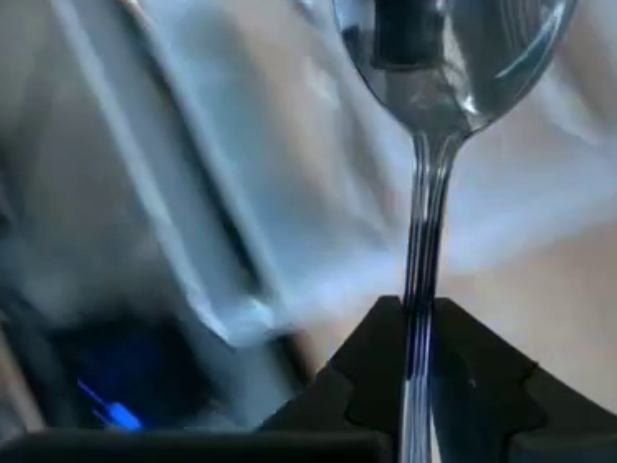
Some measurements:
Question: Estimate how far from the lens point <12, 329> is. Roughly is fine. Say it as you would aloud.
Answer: two hundred thirty-one centimetres

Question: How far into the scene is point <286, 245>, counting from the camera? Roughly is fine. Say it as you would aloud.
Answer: thirty-two centimetres

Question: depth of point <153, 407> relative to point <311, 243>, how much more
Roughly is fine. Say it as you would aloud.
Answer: two hundred centimetres

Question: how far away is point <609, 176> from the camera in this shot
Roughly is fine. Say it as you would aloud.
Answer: twenty-one centimetres

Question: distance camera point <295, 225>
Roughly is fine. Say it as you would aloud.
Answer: thirty-three centimetres

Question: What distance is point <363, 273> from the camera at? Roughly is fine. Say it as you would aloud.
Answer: thirty-three centimetres

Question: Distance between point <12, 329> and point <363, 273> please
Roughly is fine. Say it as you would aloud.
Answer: two hundred thirty-five centimetres

